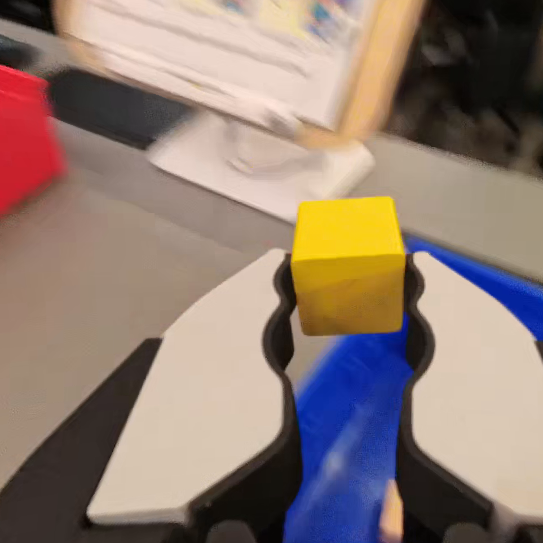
The z-distance from the camera to the yellow cube at x=348, y=265 is twelve centimetres.
The camera depth at the surface at x=203, y=87 is forty-one centimetres.
The surface at x=500, y=477 is at a depth of six centimetres.
Between the surface at x=448, y=45 and the surface at x=180, y=531, the one that comes first in depth is the surface at x=180, y=531.
The yellow cube at x=348, y=265 lies at a distance from the surface at x=180, y=531 of about seven centimetres.
The camera is separated from the surface at x=7, y=522 by seven centimetres.
